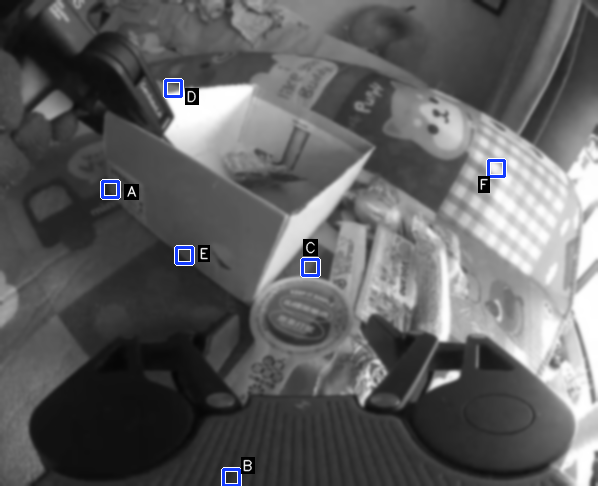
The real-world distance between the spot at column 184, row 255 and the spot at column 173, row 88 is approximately forty-three centimetres.
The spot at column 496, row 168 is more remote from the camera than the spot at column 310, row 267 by eleven centimetres.
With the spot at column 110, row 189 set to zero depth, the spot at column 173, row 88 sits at twenty-four centimetres.
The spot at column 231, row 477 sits three centimetres from the camera.
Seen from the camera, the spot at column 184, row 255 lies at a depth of eighteen centimetres.
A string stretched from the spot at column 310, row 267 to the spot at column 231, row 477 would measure nineteen centimetres.
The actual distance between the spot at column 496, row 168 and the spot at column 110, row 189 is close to forty-seven centimetres.
